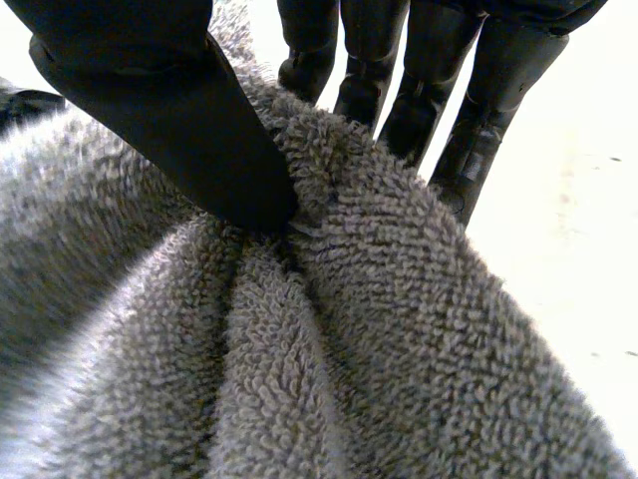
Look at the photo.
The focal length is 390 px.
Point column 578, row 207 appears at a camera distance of 56.4 centimeters.
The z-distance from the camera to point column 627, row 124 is 53.7 centimeters.
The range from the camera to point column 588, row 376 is 53.7 centimeters.
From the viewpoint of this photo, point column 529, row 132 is 61.8 centimeters away.
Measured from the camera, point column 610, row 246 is 53.5 centimeters away.
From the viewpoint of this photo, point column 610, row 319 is 52.7 centimeters away.
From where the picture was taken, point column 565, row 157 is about 58.3 centimeters away.
